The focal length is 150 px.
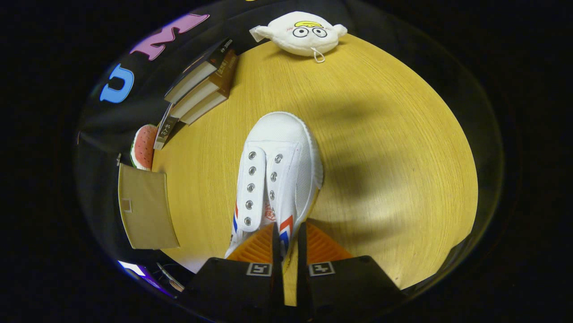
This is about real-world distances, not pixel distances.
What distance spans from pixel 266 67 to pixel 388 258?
0.458 meters

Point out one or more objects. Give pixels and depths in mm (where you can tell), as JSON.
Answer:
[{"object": "storage box", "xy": [145, 209]}, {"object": "wooden table", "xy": [394, 180], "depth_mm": 133}, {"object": "watermelon-slice toy", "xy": [144, 152]}, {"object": "white canvas shoe", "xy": [277, 165], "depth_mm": 139}]

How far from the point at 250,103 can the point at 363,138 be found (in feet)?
0.689

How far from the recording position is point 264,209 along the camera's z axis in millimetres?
139

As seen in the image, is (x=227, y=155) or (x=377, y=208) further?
(x=227, y=155)

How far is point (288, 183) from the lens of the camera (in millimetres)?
131

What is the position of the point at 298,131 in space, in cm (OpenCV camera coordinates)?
(0.9, -4.2, 14.8)

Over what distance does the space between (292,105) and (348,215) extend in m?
0.189

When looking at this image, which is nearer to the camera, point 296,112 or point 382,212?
point 382,212

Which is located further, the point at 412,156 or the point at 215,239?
the point at 215,239

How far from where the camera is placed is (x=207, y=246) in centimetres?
22.0

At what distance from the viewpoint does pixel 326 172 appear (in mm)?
168

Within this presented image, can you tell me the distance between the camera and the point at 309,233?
4.55 inches

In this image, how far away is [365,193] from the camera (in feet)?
0.472

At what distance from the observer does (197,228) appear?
242 millimetres

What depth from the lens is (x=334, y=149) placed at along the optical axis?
16.9 cm

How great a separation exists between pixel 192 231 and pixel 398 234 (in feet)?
1.252

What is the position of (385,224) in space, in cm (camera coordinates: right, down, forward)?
(10.5, 7.2, 12.6)
